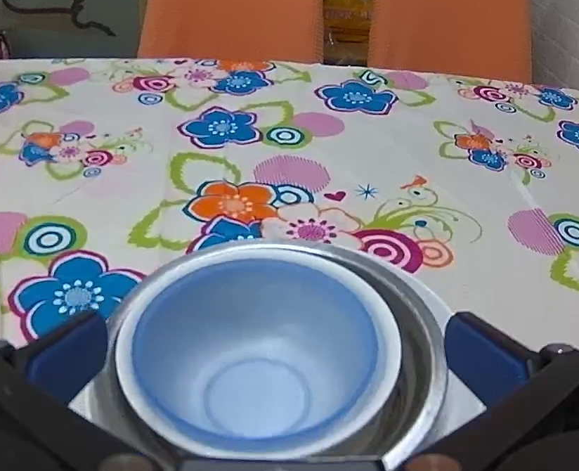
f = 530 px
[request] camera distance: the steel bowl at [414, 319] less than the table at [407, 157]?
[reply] yes
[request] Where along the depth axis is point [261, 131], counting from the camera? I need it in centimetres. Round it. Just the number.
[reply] 49
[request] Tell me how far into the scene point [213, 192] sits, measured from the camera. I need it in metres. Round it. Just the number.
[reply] 0.41
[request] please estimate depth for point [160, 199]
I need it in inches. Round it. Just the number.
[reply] 16
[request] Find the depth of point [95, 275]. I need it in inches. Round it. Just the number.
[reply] 13
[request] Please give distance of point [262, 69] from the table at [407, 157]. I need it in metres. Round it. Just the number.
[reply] 0.24
